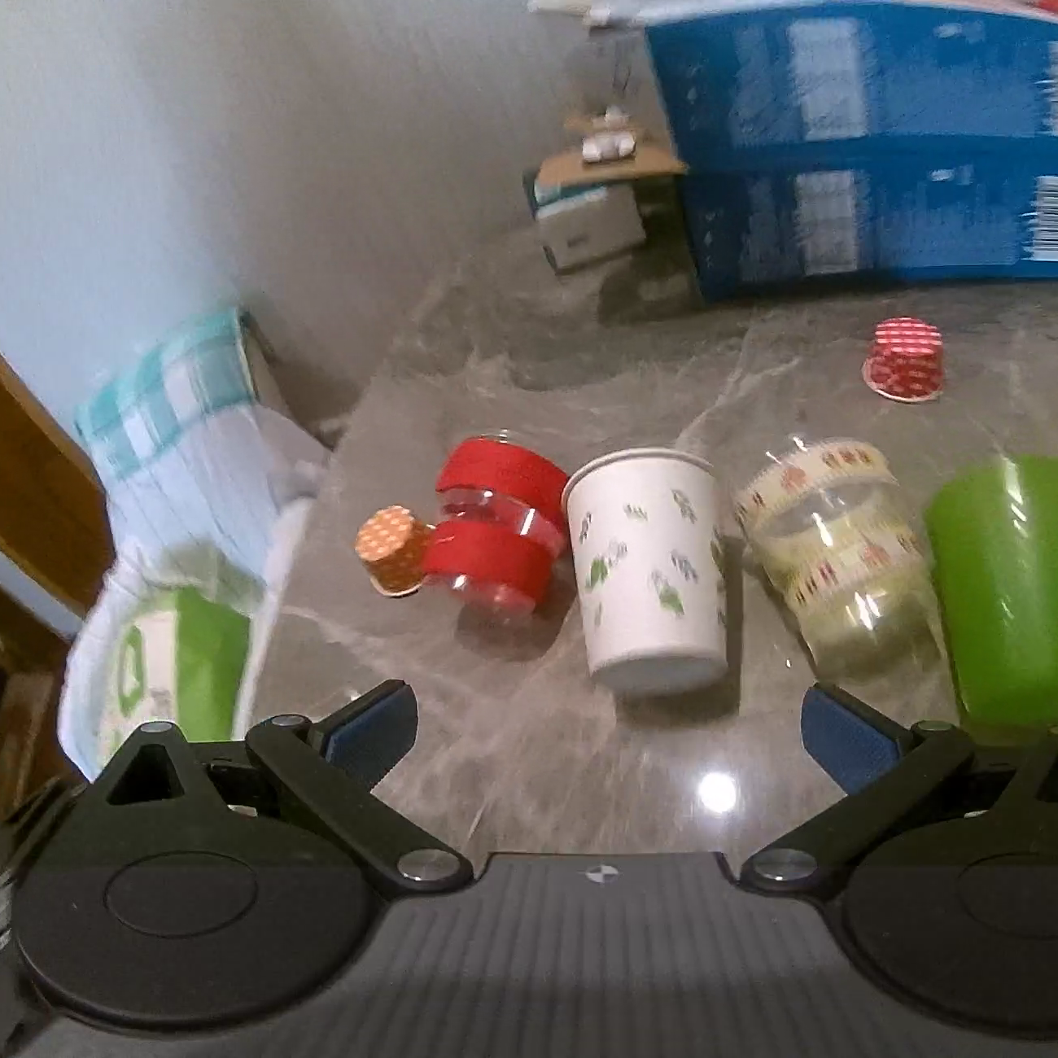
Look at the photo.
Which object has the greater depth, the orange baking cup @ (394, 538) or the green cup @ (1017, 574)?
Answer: I'd go with the orange baking cup.
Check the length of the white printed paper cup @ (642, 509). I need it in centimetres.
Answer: It comes to about 9.6 centimetres.
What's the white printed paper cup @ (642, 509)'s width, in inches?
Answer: It measures about 2.2 inches.
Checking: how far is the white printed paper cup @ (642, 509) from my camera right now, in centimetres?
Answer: Looks like 22.6 centimetres.
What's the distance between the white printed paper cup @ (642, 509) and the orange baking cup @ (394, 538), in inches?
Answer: About 6.0 inches apart.
